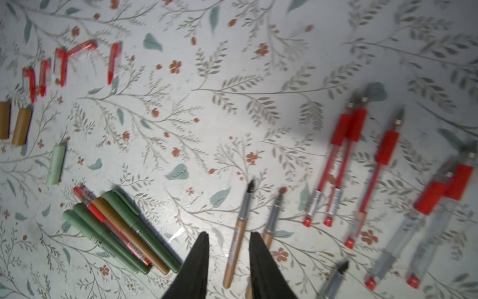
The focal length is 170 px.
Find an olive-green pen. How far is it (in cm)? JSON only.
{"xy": [70, 216], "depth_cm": 24.1}
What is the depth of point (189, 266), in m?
0.07
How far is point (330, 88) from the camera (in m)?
0.17
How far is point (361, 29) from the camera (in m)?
0.17
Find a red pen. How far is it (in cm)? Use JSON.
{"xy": [390, 138], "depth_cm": 15.5}
